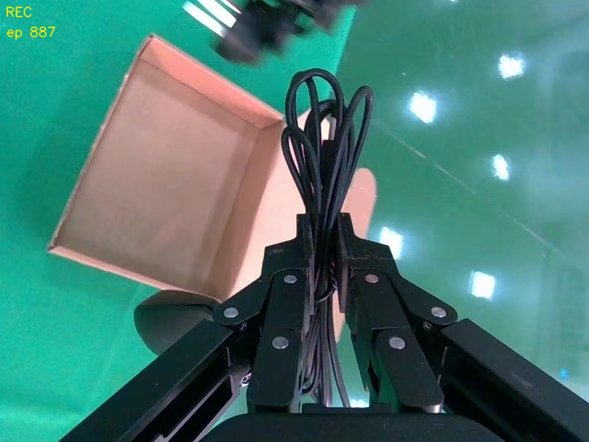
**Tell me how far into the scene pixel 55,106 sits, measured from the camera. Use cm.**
Close to 39.0cm.

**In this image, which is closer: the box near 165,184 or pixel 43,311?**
Pixel 43,311 is nearer the lens.

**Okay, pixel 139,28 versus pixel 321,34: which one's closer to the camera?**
Pixel 139,28 is closer to the camera.

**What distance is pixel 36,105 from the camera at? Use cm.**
Close to 38.1cm.

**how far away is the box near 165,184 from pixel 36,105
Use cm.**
Around 13.8cm.

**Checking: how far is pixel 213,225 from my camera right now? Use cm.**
I'd say 47.3cm.

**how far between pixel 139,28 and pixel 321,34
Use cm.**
It comes to 25.9cm.

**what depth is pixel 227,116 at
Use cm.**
Its depth is about 49.0cm.

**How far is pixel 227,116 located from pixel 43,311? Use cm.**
Roughly 28.6cm.

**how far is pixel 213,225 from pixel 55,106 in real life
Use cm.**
19.7cm

